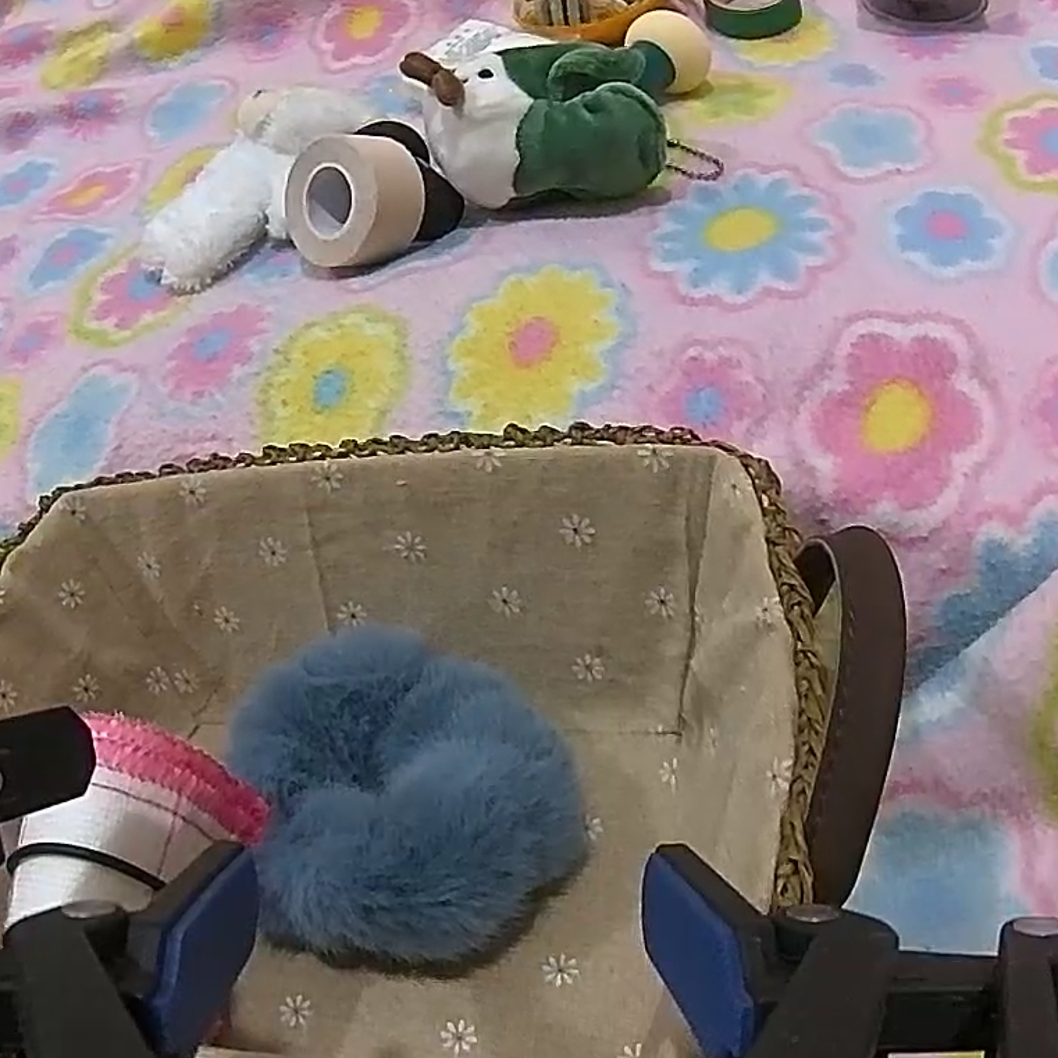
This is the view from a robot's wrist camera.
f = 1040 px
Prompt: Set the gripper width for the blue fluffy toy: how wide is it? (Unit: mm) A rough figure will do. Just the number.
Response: 84

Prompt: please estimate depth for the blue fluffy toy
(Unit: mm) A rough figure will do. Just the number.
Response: 264

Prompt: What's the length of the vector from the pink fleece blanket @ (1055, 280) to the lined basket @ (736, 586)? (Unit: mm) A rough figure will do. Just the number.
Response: 152

